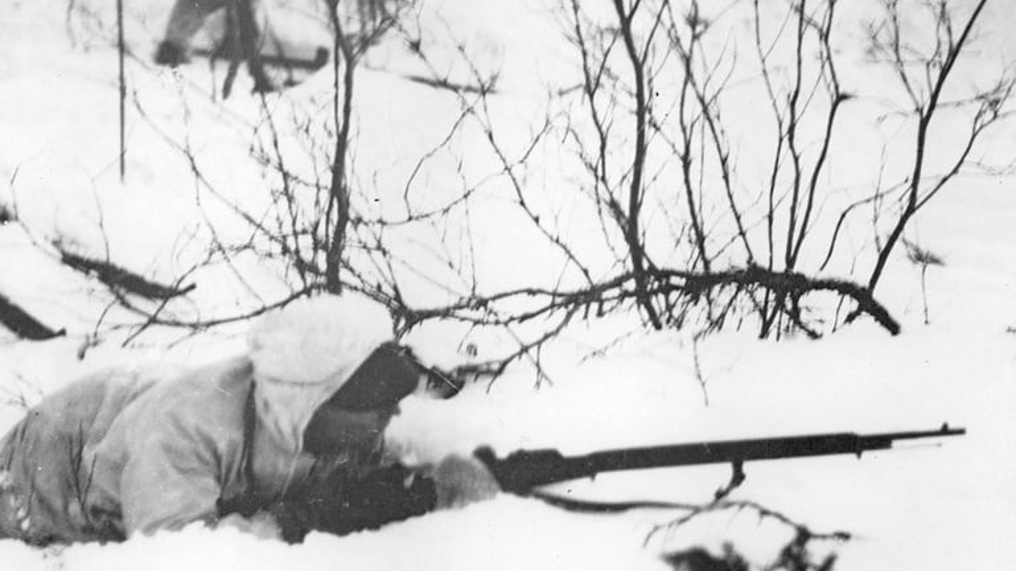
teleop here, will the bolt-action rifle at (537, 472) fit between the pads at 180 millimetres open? yes
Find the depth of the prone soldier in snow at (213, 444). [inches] 80.1 inches
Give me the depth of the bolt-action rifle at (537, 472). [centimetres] 201.2 centimetres
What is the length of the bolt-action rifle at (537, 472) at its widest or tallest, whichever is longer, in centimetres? 121.3 centimetres
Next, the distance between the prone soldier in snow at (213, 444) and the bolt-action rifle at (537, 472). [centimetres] 57.1 centimetres
